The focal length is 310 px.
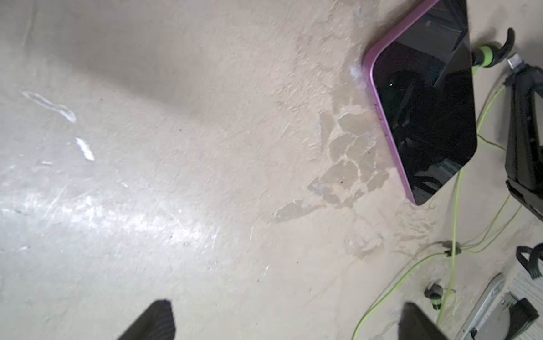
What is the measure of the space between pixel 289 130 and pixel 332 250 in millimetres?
106

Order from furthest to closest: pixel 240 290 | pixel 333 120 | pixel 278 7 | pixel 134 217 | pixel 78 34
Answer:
pixel 240 290 > pixel 333 120 > pixel 134 217 > pixel 278 7 > pixel 78 34

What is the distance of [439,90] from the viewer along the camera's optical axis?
0.606ft

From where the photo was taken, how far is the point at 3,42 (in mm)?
100

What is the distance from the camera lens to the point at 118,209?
5.66 inches

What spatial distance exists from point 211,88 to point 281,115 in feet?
0.127

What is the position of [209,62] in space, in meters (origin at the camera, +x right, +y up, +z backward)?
(-0.026, 0.043, -0.128)

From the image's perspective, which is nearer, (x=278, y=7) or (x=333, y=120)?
(x=278, y=7)

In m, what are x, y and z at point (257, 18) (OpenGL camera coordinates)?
(-0.006, 0.061, -0.127)

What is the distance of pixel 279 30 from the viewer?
133mm

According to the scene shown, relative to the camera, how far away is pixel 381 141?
194mm

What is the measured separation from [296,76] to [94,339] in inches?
6.52

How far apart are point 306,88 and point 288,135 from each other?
2.5 centimetres

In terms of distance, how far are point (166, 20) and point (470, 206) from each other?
1.018ft

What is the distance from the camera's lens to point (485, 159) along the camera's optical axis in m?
0.264

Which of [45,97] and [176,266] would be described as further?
[176,266]

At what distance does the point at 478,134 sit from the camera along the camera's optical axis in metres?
0.240

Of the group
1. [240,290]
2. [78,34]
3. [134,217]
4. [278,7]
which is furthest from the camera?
[240,290]

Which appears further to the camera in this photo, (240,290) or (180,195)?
(240,290)

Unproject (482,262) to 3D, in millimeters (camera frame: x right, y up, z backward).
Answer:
(270, -109, -382)

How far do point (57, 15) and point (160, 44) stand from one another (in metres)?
0.032

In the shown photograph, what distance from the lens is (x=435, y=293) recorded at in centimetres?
34.7

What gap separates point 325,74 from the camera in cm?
15.3
